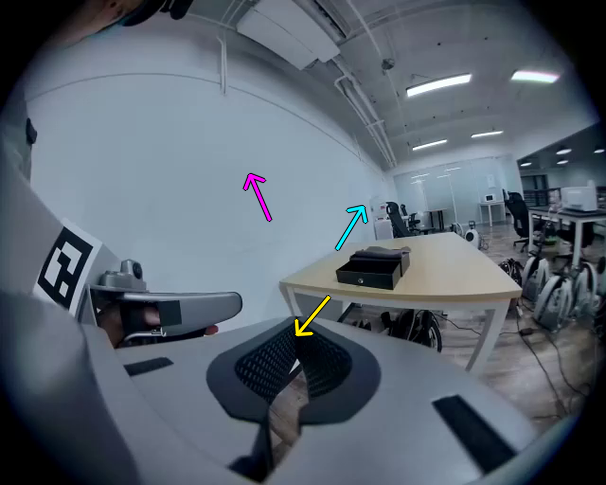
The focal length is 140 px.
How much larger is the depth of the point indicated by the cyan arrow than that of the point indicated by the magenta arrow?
around 117.2 centimetres
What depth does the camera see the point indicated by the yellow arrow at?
around 9.8 centimetres
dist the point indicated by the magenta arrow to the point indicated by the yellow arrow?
around 83.2 centimetres
